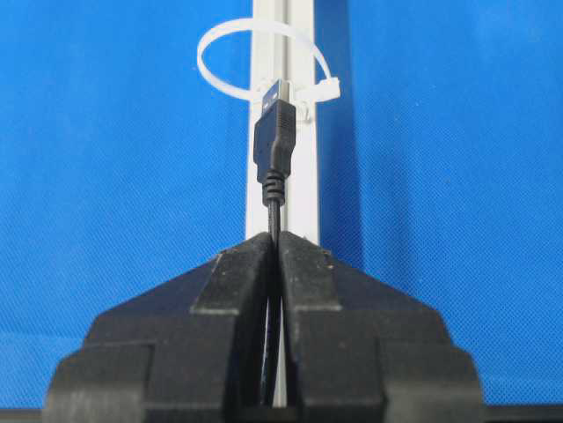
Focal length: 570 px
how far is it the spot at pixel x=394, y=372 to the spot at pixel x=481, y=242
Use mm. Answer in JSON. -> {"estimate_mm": 192}
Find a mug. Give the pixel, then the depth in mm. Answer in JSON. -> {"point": null, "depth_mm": null}
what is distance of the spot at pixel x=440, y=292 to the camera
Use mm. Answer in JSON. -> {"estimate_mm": 243}
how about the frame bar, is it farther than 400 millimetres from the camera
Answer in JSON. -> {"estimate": false}
